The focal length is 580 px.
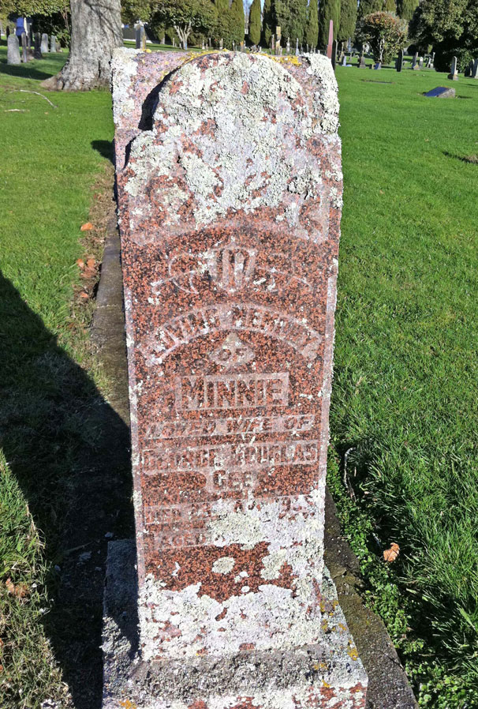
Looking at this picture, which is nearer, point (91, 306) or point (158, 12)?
point (91, 306)

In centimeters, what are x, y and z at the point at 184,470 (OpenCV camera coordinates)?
(-19, 40, 198)

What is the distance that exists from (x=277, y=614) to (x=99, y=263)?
477cm

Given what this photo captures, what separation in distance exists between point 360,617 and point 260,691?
0.73m

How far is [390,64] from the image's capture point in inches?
1929

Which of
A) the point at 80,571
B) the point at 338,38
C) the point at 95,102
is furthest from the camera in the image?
the point at 338,38

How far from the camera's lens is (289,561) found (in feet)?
6.98

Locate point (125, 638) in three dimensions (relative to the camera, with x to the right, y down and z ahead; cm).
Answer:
(-43, 108, 221)

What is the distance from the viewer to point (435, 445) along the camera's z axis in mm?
3451

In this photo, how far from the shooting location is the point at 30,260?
19.1 ft

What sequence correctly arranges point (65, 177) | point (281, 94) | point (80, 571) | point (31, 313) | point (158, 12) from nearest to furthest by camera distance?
point (281, 94) < point (80, 571) < point (31, 313) < point (65, 177) < point (158, 12)

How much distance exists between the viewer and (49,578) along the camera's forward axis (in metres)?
2.73

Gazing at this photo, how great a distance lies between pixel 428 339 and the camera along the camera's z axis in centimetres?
470

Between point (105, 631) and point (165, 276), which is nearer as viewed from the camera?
point (165, 276)

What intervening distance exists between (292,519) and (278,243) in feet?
3.27

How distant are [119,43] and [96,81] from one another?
118cm

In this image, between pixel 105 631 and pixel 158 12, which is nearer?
pixel 105 631

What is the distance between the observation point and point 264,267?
1.81m

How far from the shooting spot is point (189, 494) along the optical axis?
201 cm

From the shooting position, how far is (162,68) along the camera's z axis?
172cm

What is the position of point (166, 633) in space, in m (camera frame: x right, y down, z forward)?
(-0.26, 1.01, 2.08)

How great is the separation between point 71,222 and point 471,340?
482 cm

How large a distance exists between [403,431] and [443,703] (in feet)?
5.20
